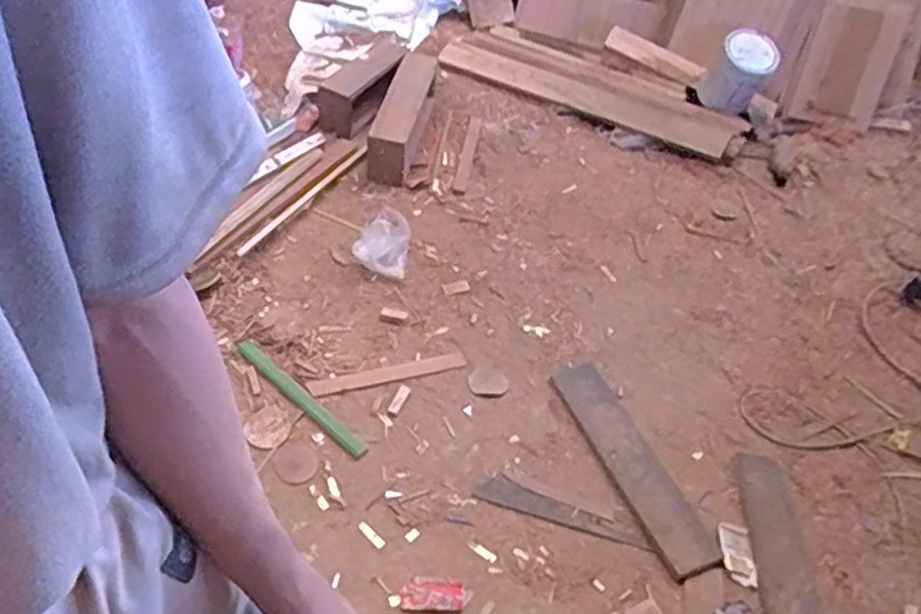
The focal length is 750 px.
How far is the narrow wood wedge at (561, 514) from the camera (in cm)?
149.2
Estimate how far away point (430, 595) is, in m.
1.373
